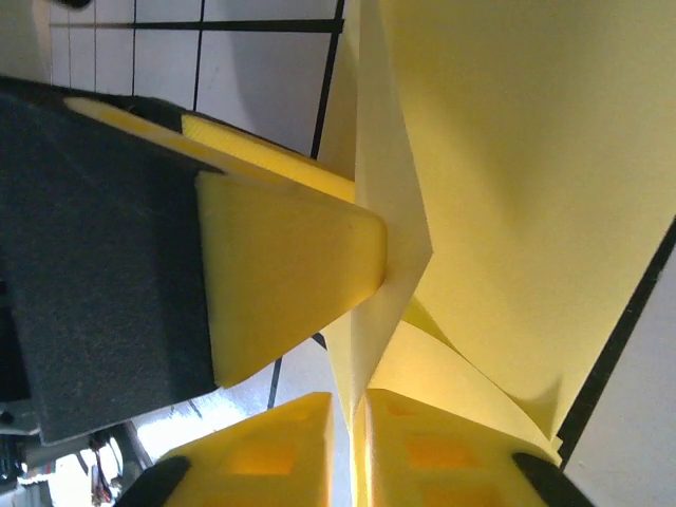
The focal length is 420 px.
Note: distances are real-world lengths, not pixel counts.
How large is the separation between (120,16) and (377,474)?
13.05 inches

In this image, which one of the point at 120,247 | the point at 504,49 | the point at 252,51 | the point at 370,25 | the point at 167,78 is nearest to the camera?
the point at 120,247

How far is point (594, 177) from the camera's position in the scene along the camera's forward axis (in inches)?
3.14

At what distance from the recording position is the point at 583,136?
0.264 ft

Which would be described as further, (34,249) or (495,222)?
(495,222)

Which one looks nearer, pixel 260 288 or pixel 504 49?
pixel 260 288

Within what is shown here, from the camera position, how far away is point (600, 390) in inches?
3.24

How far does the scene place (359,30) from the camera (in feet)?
0.39

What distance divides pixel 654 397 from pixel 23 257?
10.8 centimetres

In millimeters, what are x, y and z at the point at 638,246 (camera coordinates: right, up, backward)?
(55, 2, -75)

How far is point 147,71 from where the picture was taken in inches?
9.94

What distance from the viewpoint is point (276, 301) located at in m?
0.07

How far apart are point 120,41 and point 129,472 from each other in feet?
1.11

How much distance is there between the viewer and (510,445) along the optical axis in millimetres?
65

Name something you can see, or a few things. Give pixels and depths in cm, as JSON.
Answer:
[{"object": "paper", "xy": [528, 160], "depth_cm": 8.9}]

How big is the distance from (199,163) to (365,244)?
0.111 feet

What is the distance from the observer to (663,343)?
74 mm

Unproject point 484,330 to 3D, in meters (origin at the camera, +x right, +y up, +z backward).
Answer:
(0.035, -0.017, -0.100)
